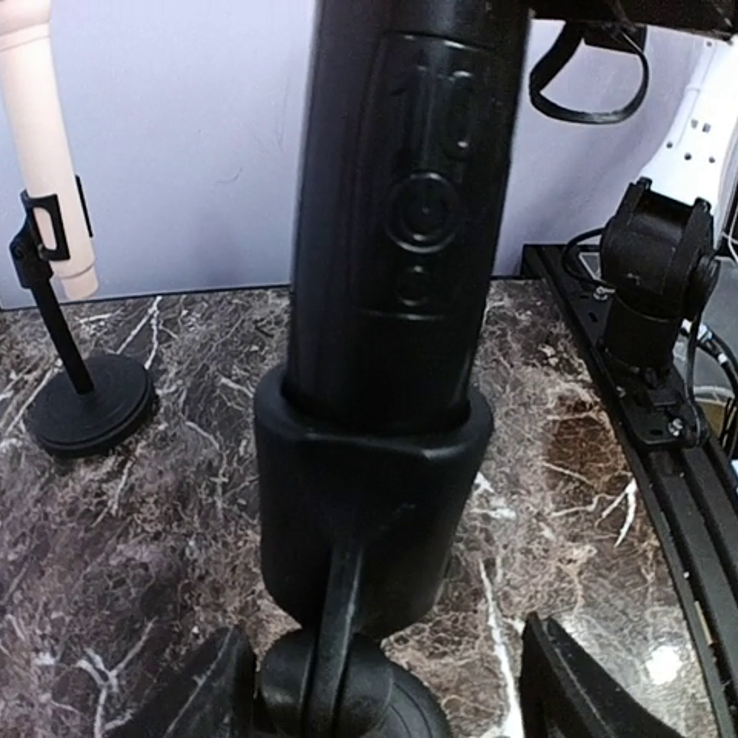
[INFO] jaw tip to the stand at pixel 91,406 distance: 36.7cm
